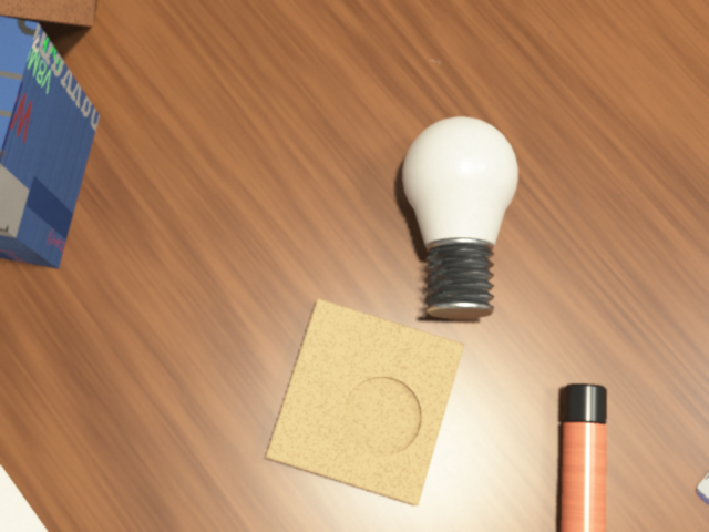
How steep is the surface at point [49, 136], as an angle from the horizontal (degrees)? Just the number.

90

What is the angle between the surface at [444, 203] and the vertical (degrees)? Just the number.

58

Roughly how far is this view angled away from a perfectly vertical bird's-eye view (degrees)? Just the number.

13

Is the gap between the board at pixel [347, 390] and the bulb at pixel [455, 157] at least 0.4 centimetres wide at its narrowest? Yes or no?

Yes

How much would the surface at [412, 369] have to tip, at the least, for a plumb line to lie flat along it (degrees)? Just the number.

90

